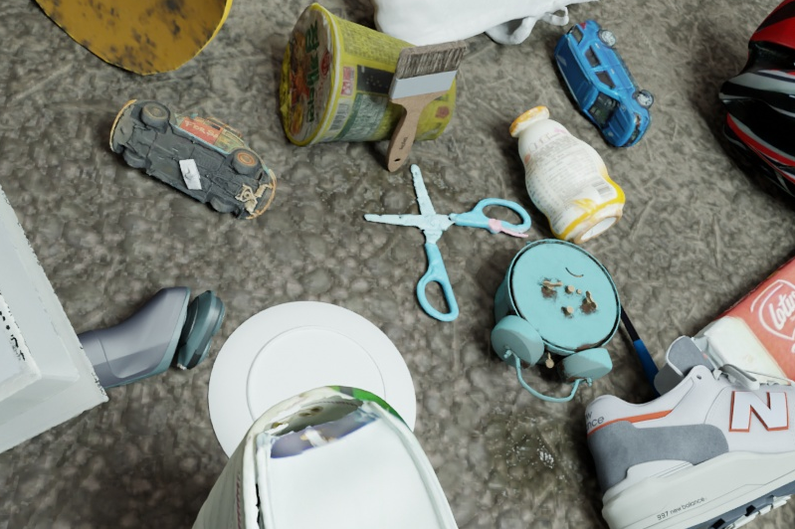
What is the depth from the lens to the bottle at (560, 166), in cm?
71.6
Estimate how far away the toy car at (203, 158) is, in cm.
61.4
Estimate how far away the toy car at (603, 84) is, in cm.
79.3
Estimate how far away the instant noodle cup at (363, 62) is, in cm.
67.2
